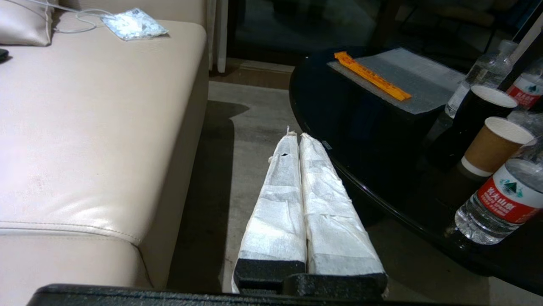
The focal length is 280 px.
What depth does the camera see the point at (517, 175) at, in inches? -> roughly 13.2 inches
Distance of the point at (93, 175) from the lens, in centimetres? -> roughly 39.8 centimetres
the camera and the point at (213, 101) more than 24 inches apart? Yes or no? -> yes
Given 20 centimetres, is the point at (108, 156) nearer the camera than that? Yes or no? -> no
